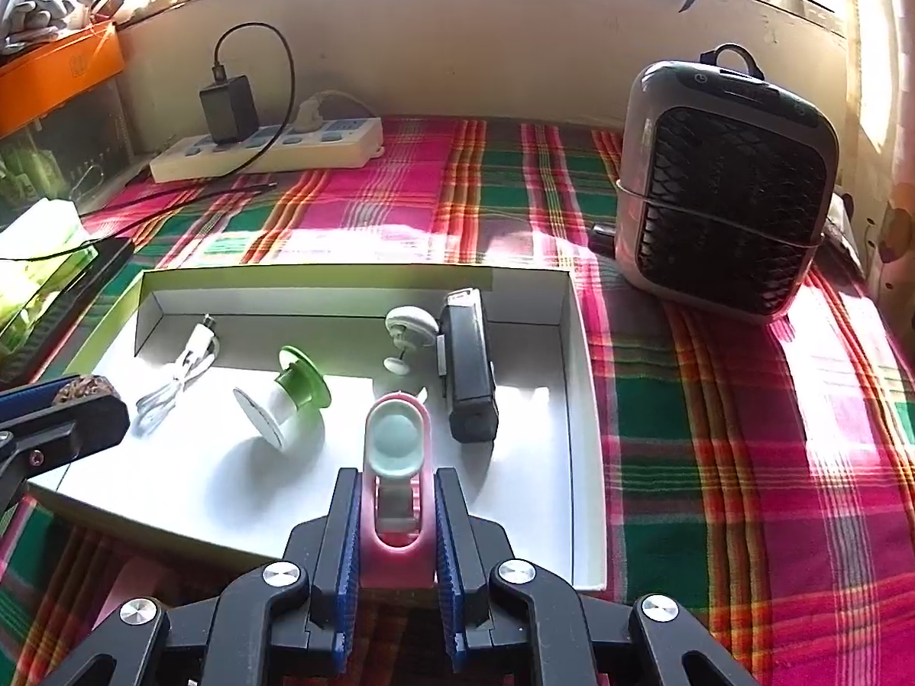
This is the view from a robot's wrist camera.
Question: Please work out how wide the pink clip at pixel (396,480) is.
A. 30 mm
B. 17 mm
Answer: B

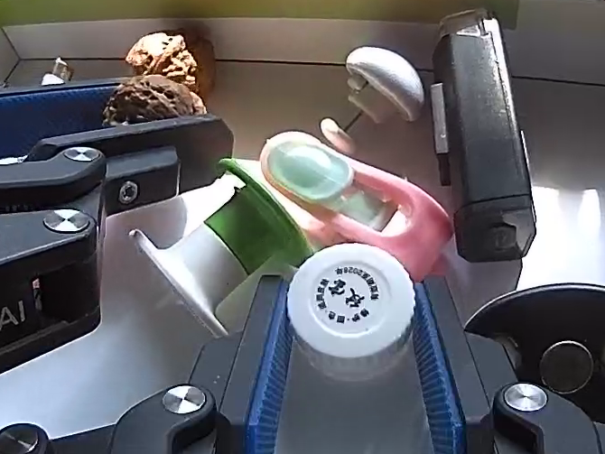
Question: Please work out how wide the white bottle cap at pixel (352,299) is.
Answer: 26 mm

